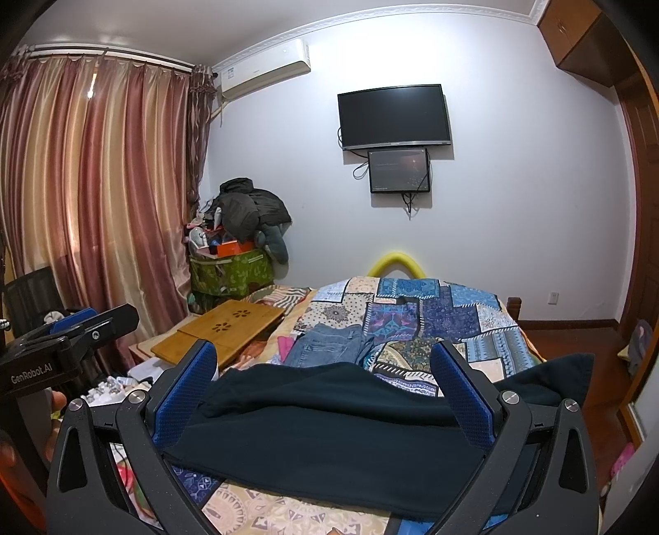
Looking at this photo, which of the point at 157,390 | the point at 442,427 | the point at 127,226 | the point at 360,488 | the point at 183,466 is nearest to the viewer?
the point at 157,390

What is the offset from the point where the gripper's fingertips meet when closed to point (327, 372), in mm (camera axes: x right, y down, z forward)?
(9, 167, 367)

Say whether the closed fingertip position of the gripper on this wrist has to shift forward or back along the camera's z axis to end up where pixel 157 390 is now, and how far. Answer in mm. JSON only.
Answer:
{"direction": "back", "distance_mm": 57}

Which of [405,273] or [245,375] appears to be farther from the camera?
[405,273]

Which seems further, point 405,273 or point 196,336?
point 405,273

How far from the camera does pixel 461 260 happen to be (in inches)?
60.72

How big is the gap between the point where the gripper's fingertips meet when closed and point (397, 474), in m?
0.26

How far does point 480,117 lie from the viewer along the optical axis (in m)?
1.21

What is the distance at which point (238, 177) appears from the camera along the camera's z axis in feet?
6.75

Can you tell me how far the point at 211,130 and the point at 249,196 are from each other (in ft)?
3.23

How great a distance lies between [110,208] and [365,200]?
180.3 centimetres

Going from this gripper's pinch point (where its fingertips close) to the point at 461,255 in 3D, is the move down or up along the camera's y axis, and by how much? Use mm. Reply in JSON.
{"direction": "up", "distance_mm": 154}

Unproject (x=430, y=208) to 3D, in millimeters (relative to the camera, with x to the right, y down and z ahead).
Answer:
(712, -429, 1537)

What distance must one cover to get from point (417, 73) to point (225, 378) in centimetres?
199.2

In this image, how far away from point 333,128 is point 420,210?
857mm

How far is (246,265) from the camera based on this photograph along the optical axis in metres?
1.80

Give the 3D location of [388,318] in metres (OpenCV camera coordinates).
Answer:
(0.232, 0.161, 0.873)

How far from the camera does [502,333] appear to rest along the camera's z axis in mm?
594

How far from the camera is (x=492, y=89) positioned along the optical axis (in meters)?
1.08

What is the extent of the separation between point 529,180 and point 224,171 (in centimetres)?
246.9

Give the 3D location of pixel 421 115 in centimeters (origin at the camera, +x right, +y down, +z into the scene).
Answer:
(63.6, -101.6, 131.9)

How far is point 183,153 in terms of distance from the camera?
70.77 inches

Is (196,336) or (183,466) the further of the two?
(196,336)

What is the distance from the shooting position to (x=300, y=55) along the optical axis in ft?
4.55

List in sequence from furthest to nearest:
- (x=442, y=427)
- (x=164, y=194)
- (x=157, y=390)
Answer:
(x=164, y=194) → (x=442, y=427) → (x=157, y=390)

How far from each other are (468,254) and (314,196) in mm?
1177

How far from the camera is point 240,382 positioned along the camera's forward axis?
54.8cm
